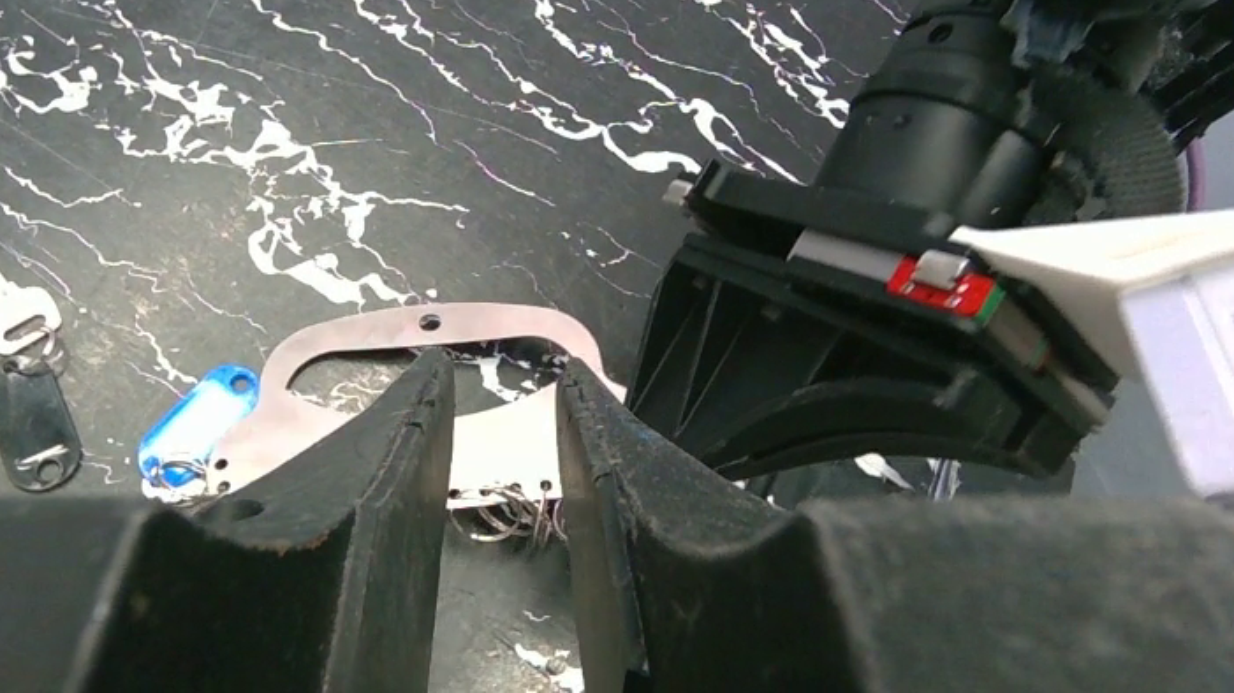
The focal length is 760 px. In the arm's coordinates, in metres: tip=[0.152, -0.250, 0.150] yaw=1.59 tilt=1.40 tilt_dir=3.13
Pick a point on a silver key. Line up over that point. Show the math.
Silver key: pixel (16, 319)
Going straight down, the gripper lands at: (416, 518)
Offset right in the picture ≈ -0.145 m
Offset up in the picture ≈ 0.060 m
Picture right, in the arm's axes = (cos(yaw), sin(yaw)) = (cos(1.59), sin(1.59)) = (-0.019, 1.000)
Picture up, in the arm's axes = (-sin(yaw), cos(yaw)) = (-1.000, -0.019)
Move = offset right * picture right + offset up * picture up = -0.145 * (-0.019, 1.000) + 0.060 * (-1.000, -0.019) = (-0.057, -0.146) m
Target = tip + move = (0.152, -0.250) + (-0.057, -0.146) = (0.095, -0.396) m
Distance to move = sqrt((-0.057)^2 + (-0.146)^2) = 0.157 m
Lined up already (within 0.02 m)? 0.157 >= 0.02, so no
